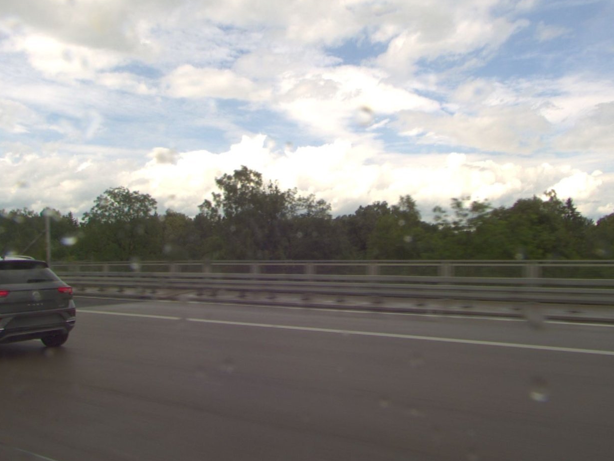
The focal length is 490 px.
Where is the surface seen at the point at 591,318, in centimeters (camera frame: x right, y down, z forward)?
(692, 206, 1214)

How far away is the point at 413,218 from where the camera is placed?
56.2m

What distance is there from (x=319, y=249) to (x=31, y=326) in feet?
213

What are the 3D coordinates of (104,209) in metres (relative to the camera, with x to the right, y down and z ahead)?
(-30.47, -3.10, 72.30)

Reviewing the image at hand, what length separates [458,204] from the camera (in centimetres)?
3789

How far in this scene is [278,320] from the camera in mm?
11967

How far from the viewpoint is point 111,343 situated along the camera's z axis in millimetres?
8244

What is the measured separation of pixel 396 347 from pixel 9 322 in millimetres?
5875

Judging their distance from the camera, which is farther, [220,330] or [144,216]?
[144,216]

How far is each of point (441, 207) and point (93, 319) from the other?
38661 mm

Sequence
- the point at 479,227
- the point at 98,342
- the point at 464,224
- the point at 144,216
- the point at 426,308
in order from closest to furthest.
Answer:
the point at 98,342, the point at 426,308, the point at 479,227, the point at 464,224, the point at 144,216

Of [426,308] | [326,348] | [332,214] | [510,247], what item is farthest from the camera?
[332,214]

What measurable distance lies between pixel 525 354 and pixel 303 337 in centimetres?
386

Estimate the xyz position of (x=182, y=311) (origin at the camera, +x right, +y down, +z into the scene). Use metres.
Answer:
(-3.53, 2.21, 13.57)

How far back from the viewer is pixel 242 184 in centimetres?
6001

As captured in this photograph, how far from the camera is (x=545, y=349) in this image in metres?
8.40

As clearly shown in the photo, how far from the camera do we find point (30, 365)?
653cm

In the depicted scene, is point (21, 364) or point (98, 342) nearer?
point (21, 364)

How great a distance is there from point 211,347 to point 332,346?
2.06 m

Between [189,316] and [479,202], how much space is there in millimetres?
29780

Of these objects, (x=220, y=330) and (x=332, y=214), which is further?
(x=332, y=214)

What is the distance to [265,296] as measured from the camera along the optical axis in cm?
1733

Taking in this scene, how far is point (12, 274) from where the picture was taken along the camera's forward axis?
21.4ft
